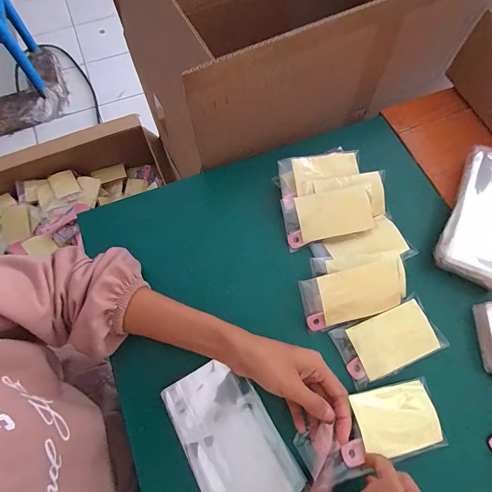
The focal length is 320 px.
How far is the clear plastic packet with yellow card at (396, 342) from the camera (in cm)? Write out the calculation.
Opposite edges: (347, 372), (437, 327)
Physical size ≈ 11.7 cm
Size in the image = sqrt((437 - 347)^2 + (372 - 327)^2) = 101 px
Depth = focal length * physical size / size in the image = 320 * 11.7 / 101 = 37.1 cm
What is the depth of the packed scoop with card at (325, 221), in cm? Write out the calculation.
Opposite edges: (286, 234), (372, 212)
Physical size ≈ 11.7 cm
Size in the image = sqrt((372 - 286)^2 + (234 - 212)^2) = 89 px
Depth = focal length * physical size / size in the image = 320 * 11.7 / 89 = 42.1 cm
